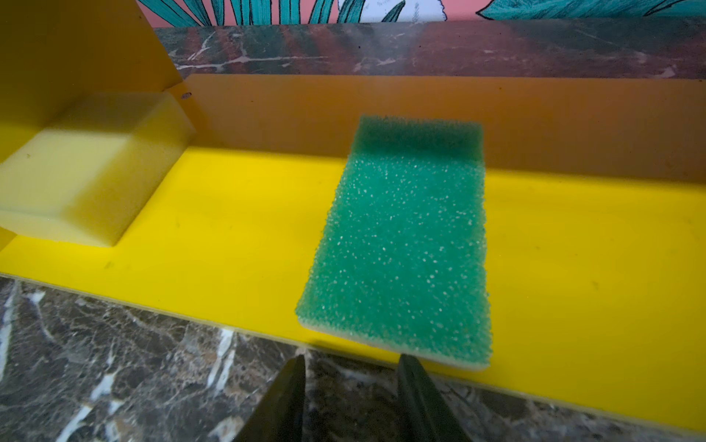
The pale yellow sponge near (79, 180) or the green sponge near (395, 293) — which is the hand nearer to? -> The green sponge.
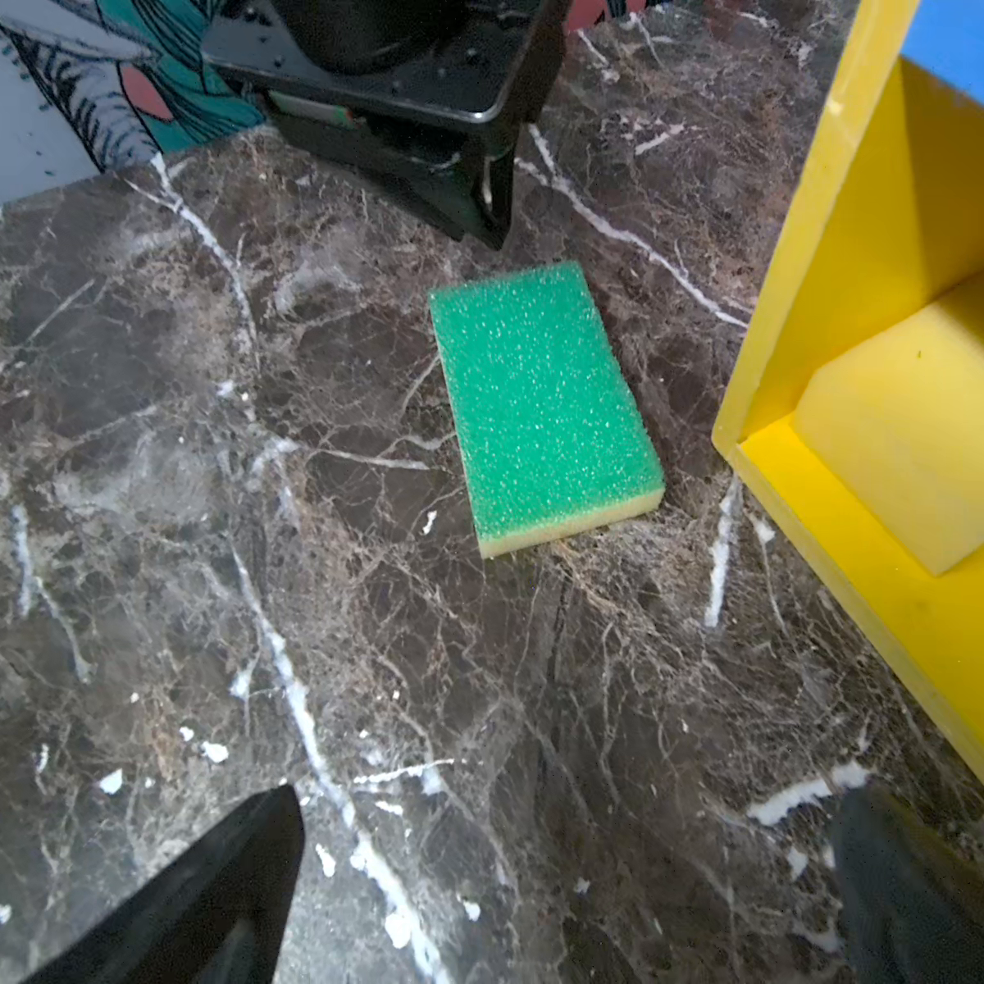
The green sponge near (555, 445) or the yellow sponge near (959, 412) — which is the hand nearer to? -> The green sponge.
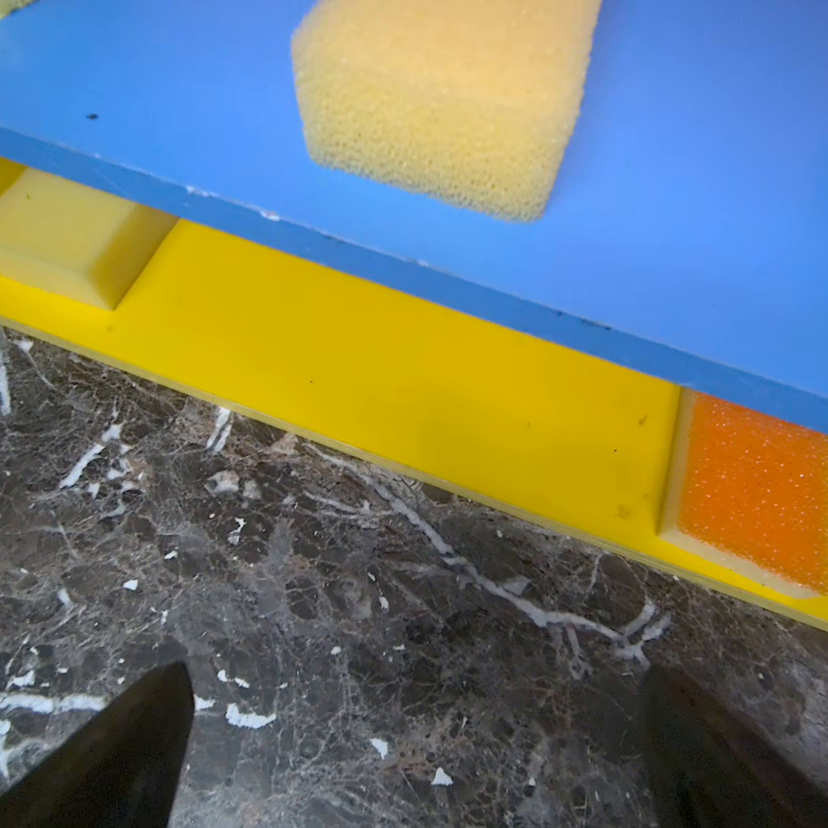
The pale yellow sponge near (437, 87) or the orange sponge near (750, 498) — which is the hand nearer to? -> The pale yellow sponge.
